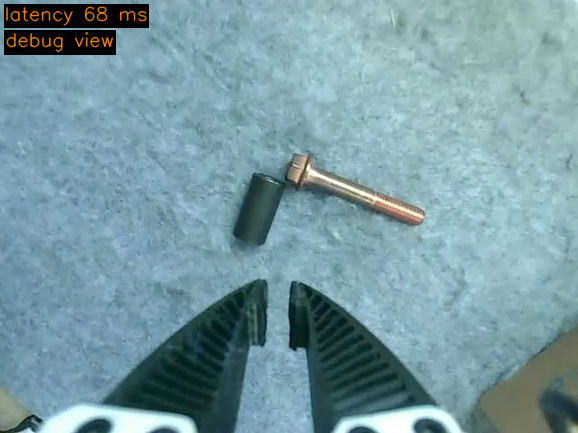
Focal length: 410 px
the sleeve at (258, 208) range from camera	8 in
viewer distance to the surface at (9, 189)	9 in
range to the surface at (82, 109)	8 in
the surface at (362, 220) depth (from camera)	9 in
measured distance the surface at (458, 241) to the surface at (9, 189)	10 in
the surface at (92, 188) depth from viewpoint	9 in
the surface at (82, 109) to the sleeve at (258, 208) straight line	4 in
